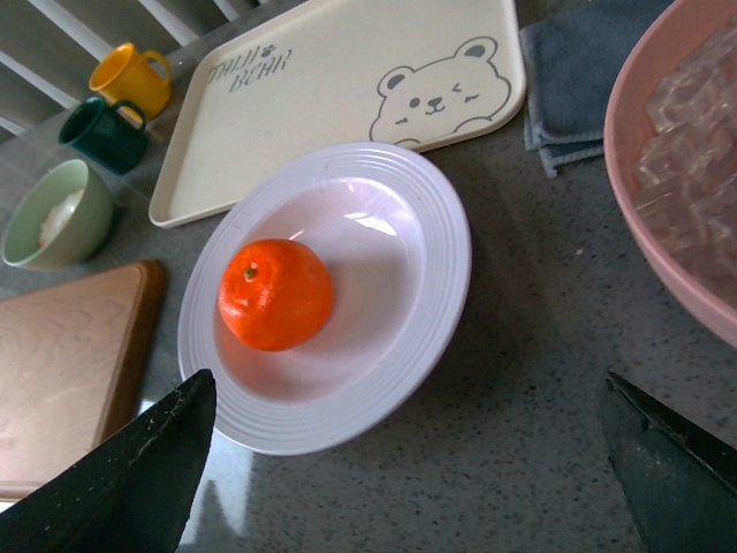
1. If this photo were printed on thin paper and viewed from the front, which side would the pink tub at (679, 173) be on, left or right?
right
2. Assuming x increases rightward, does the pink tub at (679, 173) have a smaller x-coordinate than the image's centre pixel?
no
